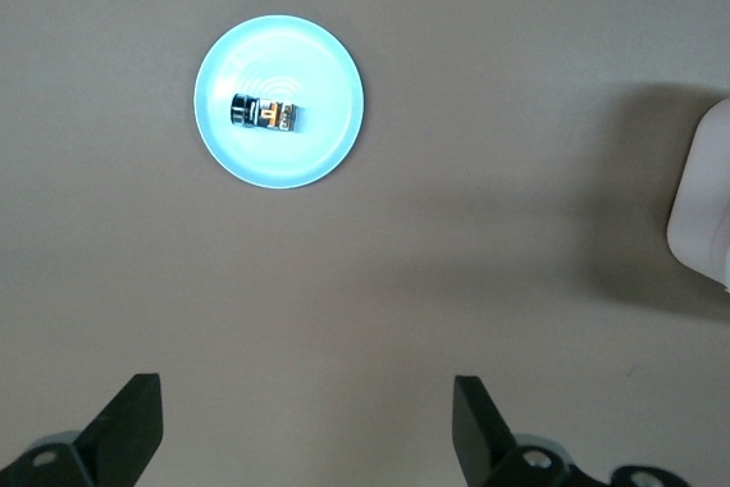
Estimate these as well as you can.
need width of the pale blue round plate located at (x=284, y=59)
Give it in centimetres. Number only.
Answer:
18.4
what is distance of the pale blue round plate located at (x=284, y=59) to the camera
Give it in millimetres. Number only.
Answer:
545
